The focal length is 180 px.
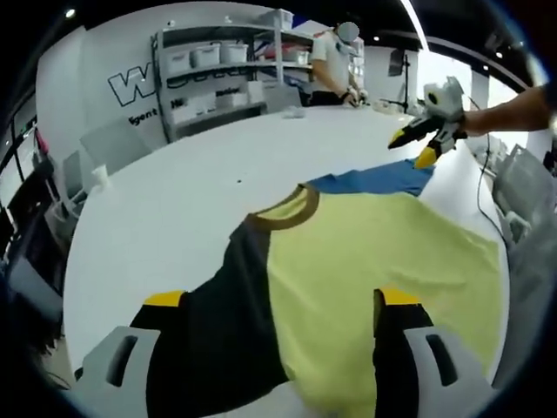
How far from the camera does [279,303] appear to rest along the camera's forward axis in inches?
6.67

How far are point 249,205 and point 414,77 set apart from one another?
242.70 inches

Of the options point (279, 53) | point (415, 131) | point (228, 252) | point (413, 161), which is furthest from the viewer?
point (279, 53)

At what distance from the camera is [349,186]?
0.331 metres

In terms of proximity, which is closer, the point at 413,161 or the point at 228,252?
the point at 228,252

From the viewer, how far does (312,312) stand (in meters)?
0.160

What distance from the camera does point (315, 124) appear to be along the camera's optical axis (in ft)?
2.474

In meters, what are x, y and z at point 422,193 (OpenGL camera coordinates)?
(0.304, 0.033, -0.314)

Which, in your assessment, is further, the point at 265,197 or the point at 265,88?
the point at 265,88

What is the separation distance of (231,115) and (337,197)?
2.569 metres

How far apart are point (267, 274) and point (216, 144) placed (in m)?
0.549

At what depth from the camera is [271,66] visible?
2.102 meters

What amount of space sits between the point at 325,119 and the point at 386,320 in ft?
3.041

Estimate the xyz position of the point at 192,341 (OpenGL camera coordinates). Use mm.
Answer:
(-89, -132, -133)

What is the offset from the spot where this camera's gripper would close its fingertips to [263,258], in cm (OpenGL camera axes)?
(-2.0, -0.8, -9.0)

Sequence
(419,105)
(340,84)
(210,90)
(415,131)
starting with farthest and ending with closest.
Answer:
(419,105) > (210,90) > (340,84) > (415,131)

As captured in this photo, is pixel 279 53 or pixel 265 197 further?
pixel 279 53

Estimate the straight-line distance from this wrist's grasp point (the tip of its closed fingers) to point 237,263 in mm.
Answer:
84

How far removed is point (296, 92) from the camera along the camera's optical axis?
2040 millimetres

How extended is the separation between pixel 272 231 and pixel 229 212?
0.090 metres

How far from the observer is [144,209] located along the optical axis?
32.0 centimetres

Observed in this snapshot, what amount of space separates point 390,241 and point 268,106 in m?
2.262

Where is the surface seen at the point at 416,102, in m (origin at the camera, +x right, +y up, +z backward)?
(2.585, 2.044, -2.393)

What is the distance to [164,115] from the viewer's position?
5.823 feet

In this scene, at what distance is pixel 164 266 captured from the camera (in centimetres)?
21.0

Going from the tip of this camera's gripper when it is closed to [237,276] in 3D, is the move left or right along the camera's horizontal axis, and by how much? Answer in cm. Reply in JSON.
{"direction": "left", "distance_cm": 4.5}

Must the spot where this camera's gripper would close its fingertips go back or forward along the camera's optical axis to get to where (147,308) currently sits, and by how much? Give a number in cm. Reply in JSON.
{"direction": "back", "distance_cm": 5.7}
